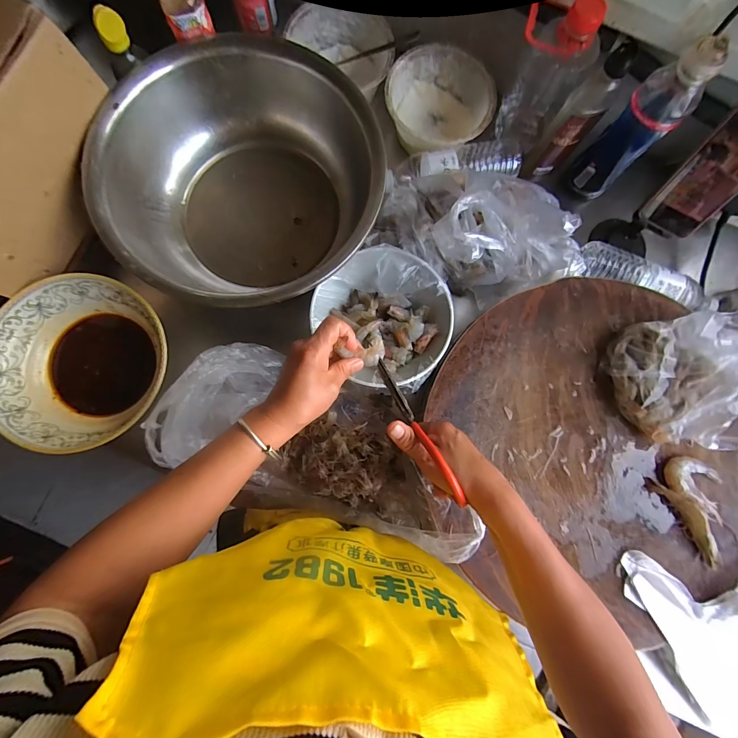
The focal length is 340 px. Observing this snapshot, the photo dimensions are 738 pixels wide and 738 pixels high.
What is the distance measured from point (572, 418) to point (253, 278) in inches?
19.82

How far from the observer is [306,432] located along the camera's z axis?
1.550 feet

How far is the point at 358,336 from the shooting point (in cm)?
46.7

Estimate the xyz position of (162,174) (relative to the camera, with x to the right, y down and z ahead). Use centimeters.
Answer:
(-30.8, -29.0, 51.4)

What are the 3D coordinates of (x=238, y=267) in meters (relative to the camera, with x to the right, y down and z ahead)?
(-0.204, -0.159, 0.540)

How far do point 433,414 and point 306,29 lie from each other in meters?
0.623

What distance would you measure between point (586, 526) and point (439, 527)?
0.192m

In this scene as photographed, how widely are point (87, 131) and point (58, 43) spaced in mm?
83

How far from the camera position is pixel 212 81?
0.487 meters

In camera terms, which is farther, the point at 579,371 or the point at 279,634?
the point at 579,371

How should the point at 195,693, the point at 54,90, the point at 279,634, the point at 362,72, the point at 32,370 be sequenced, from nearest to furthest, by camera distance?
the point at 195,693, the point at 279,634, the point at 54,90, the point at 32,370, the point at 362,72

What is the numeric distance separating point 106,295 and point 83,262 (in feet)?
0.331

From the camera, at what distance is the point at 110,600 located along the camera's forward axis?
0.247 meters

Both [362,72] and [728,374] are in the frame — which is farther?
[362,72]

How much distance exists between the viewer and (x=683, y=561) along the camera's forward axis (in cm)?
43.7

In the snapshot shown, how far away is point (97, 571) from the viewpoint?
247mm

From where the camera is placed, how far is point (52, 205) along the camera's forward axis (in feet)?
1.444

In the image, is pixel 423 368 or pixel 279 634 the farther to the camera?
pixel 423 368

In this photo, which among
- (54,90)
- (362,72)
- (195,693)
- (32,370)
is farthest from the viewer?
(362,72)

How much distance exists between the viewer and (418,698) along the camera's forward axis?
0.170m

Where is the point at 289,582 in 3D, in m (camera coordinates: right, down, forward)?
(-0.053, 0.141, 0.228)

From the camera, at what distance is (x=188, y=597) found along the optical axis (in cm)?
21.1

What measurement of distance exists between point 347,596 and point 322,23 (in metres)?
0.771
